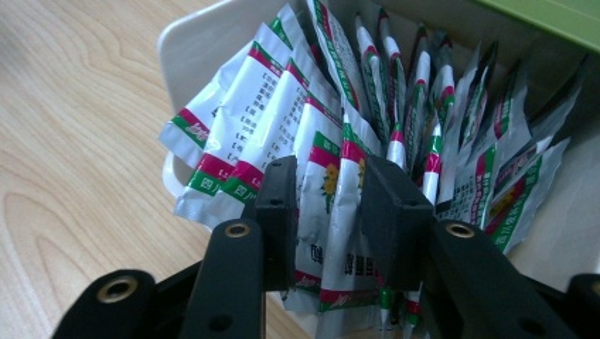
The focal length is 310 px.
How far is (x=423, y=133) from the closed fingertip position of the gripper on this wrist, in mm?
43

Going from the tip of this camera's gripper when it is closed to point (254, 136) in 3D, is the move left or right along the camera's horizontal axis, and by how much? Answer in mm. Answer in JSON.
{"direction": "left", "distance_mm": 26}

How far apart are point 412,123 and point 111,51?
26.8cm

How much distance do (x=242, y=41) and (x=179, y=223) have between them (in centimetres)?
10.9

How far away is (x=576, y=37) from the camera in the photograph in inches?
3.67

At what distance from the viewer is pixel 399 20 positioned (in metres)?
0.17

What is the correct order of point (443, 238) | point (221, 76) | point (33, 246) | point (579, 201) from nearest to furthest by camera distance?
point (443, 238) → point (579, 201) → point (221, 76) → point (33, 246)

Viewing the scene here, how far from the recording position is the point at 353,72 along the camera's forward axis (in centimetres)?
14.4

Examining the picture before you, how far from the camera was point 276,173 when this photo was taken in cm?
8.9

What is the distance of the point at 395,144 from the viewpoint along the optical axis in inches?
4.32

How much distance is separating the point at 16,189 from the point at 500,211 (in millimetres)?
253

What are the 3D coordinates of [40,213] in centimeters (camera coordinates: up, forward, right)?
(-2.6, 17.4, -14.8)

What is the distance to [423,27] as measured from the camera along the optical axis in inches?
6.31

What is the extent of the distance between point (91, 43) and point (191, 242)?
0.22 metres

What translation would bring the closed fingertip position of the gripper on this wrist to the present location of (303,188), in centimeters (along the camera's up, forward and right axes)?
(-0.1, 0.7, -0.7)

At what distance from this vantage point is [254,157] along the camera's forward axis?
116mm

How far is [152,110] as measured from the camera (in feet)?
0.75

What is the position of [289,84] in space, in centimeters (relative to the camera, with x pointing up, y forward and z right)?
(3.5, 12.7, -0.4)

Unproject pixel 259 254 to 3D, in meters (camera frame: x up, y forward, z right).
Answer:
(-0.018, 0.063, -0.008)

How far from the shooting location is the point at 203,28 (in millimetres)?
112

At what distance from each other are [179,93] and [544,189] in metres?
0.14

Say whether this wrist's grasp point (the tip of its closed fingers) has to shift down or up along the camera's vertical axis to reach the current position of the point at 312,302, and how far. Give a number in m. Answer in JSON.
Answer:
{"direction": "down", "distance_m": 0.039}

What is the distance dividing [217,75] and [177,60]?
1.5 centimetres

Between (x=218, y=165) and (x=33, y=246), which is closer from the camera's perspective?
(x=218, y=165)

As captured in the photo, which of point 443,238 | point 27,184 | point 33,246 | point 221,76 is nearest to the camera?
point 443,238

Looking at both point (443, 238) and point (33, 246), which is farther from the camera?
point (33, 246)

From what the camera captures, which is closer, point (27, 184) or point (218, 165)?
point (218, 165)
